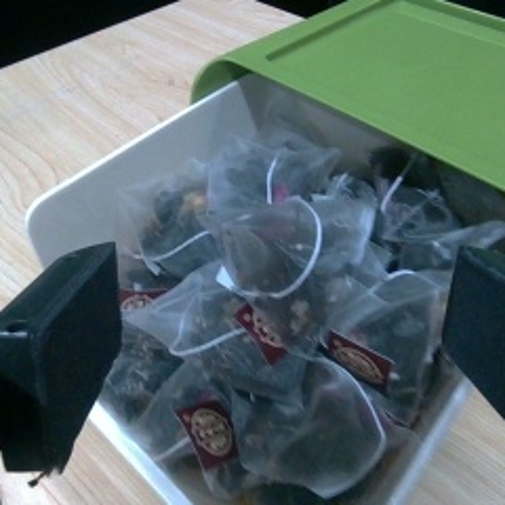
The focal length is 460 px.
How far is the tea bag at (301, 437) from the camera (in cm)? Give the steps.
True size: about 4.2 cm
Edge pixels: (242, 462), (372, 408)
Size in pixels = sqrt((372 - 242)^2 + (462 - 408)^2) = 141 px
Distance from the camera = focal length * true size / size in pixels = 460 * 4.2 / 141 = 13.7 cm
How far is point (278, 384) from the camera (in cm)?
13.6
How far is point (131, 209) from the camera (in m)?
0.180
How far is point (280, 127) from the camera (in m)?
0.205
